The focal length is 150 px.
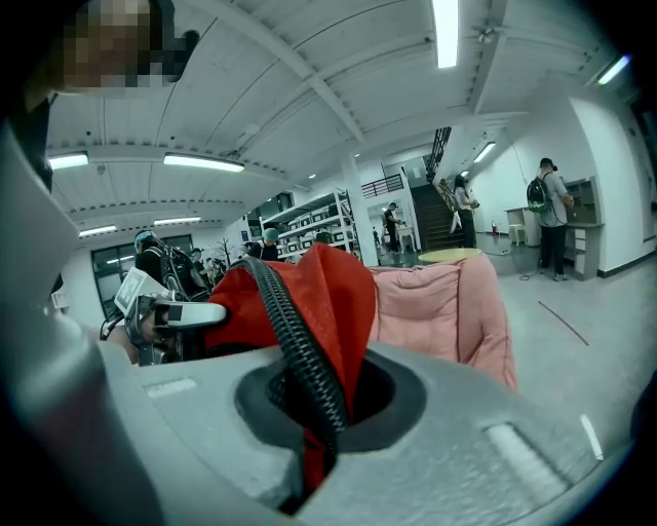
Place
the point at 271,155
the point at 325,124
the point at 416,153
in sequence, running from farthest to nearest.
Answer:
1. the point at 416,153
2. the point at 271,155
3. the point at 325,124

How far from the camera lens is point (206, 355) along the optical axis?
0.480 feet

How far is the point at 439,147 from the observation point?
3748mm

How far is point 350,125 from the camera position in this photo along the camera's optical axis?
1.907 meters

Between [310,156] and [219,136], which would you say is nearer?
[219,136]

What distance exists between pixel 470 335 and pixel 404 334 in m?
0.268

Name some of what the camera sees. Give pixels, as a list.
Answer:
- backpack [335,299]

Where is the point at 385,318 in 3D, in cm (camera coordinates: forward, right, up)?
(67.4, 24.5, -26.9)

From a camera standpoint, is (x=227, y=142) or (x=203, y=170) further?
(x=203, y=170)

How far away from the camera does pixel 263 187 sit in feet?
12.120

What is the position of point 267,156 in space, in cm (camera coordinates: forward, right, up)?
(248.8, -122.5, 196.3)

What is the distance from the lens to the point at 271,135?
1.950 metres

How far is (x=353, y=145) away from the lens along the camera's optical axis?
248.8 cm

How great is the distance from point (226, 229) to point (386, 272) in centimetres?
634.2

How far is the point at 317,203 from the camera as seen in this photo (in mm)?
2701

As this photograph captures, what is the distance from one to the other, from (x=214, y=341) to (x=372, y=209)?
22.813ft

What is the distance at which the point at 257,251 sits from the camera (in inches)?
76.65

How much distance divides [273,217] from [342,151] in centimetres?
190.0
